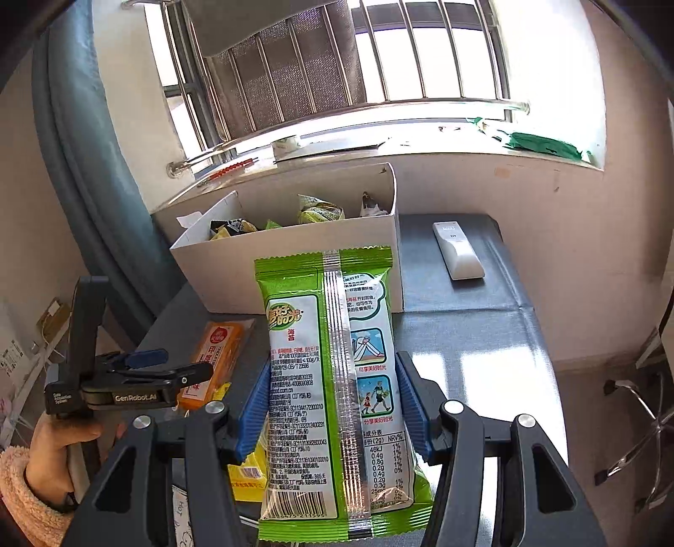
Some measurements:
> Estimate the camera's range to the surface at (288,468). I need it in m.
0.084 m
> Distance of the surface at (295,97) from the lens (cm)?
72.4 cm
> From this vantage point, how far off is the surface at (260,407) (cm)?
8.7 cm
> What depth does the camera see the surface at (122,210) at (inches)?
19.7 in
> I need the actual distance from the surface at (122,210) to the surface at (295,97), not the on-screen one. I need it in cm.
67.6 cm
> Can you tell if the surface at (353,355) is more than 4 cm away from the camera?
yes
